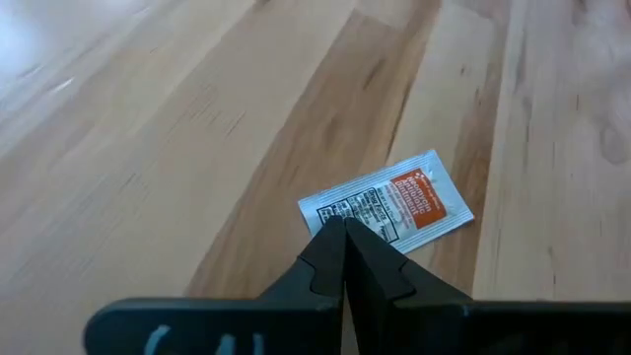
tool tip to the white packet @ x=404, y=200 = 2.5 cm
